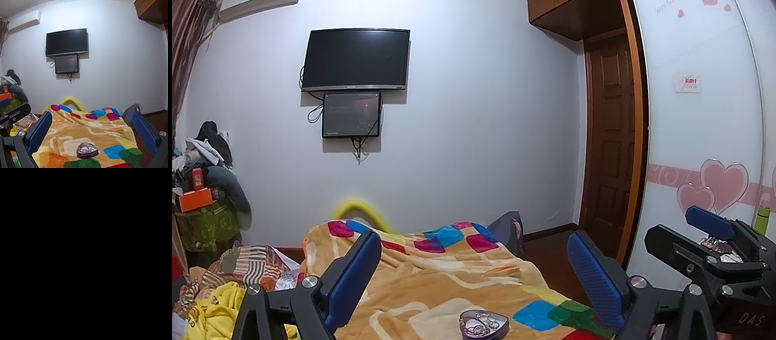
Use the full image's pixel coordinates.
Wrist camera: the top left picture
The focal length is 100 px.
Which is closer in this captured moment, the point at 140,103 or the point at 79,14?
the point at 79,14

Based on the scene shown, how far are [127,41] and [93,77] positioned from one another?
2.961ft

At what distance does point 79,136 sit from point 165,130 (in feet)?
5.121

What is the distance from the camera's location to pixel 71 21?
155.4 centimetres

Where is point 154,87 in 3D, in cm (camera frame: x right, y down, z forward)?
(140.1, 7.1, 160.5)

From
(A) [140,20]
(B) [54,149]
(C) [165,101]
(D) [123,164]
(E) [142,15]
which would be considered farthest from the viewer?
(C) [165,101]

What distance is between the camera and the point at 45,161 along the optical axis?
0.289 m

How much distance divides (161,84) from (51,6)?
2.848 metres

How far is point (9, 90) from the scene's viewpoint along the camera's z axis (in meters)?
1.393

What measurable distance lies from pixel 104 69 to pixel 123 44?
58.7 cm

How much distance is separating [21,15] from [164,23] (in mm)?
3221

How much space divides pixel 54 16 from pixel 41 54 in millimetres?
829

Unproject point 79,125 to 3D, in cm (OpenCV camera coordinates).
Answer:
(-3.4, 28.4, 64.3)

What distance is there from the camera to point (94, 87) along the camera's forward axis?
65.84 inches

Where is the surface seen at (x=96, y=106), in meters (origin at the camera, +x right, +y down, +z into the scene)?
(0.214, 0.400, 1.710)

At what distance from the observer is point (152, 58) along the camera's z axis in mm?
1539

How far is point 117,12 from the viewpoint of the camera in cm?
147.6

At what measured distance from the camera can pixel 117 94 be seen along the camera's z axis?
1.662 metres

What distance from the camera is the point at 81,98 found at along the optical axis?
1709 mm

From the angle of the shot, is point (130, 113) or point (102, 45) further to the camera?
point (102, 45)

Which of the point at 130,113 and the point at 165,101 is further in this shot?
the point at 165,101

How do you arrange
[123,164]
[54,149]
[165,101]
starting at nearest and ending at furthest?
[123,164]
[54,149]
[165,101]

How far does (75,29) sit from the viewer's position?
1.502 m
